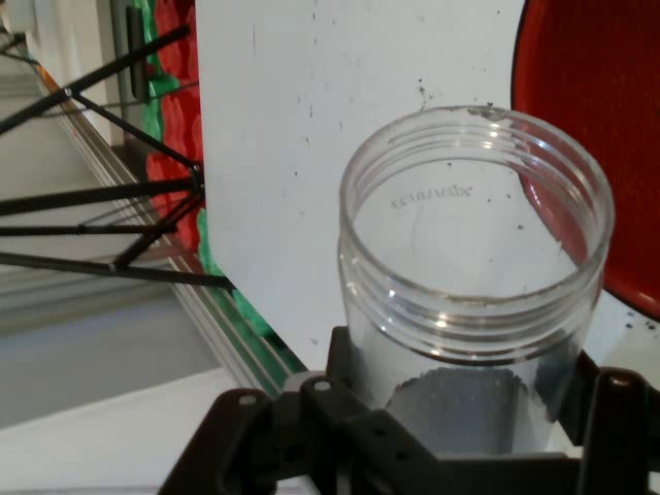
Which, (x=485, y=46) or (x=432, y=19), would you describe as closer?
(x=485, y=46)

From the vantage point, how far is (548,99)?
240 millimetres

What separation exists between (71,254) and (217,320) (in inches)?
16.79

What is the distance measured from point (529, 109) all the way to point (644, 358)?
0.13 meters

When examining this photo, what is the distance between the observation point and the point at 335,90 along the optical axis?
1.549ft

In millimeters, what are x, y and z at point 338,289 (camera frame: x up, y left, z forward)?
(-34, -8, 525)

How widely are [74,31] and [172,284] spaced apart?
66.9 cm

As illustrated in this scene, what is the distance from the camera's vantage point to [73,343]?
38.69 inches

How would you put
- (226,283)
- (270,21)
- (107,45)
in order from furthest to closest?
1. (107,45)
2. (226,283)
3. (270,21)

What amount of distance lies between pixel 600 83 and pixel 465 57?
0.12 meters

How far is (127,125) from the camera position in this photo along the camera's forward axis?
874 millimetres

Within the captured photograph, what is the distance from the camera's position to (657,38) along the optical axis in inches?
9.31

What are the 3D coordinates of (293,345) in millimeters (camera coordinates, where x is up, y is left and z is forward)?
(-99, 37, 637)

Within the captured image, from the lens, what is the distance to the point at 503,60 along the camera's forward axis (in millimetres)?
323

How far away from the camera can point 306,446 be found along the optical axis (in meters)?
0.14

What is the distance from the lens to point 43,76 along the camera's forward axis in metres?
2.47

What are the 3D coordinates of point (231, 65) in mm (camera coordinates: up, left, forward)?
(189, 101, 644)

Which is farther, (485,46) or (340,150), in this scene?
(340,150)

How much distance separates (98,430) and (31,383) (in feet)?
0.50

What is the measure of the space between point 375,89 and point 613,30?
206 mm

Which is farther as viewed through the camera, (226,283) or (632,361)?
(226,283)

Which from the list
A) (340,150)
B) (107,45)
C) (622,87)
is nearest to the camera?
(622,87)

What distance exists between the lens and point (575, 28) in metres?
0.23
